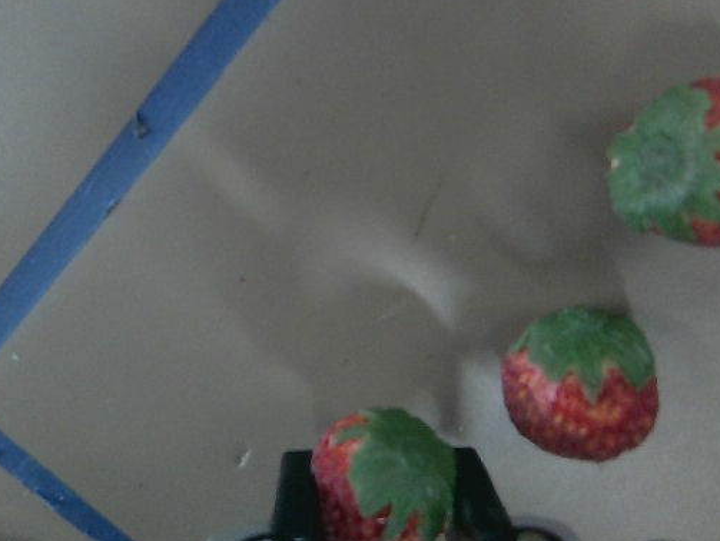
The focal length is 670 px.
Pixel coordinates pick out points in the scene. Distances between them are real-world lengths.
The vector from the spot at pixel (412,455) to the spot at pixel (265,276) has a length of 5 cm.
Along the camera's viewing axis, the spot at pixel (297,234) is 16 cm out.
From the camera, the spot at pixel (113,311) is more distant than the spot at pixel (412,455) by 3 cm.
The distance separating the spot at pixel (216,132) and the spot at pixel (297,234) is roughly 3 cm.
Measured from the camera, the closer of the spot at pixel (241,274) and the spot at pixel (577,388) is the spot at pixel (577,388).
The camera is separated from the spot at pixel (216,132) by 15 cm.
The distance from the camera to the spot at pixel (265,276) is 16 cm.
